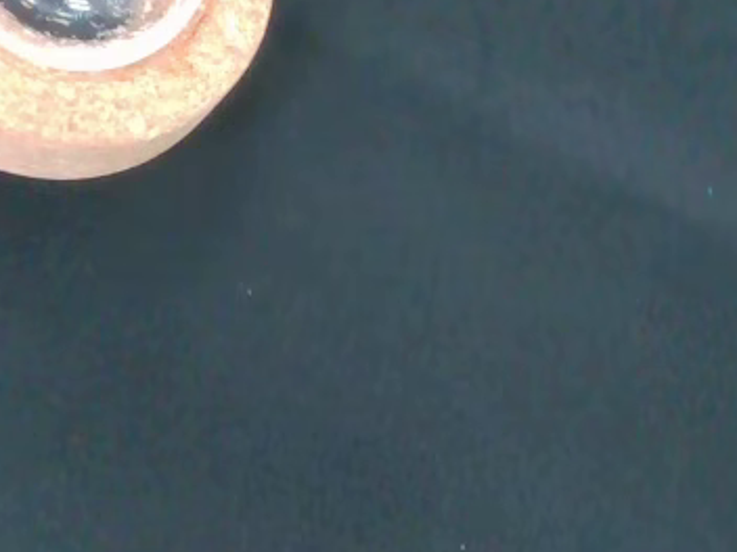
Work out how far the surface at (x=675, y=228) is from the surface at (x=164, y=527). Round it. 6 inches.
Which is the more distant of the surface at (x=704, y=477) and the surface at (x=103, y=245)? The surface at (x=704, y=477).
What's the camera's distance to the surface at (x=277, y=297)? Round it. 11 inches.
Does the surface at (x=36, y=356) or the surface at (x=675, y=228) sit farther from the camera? The surface at (x=675, y=228).
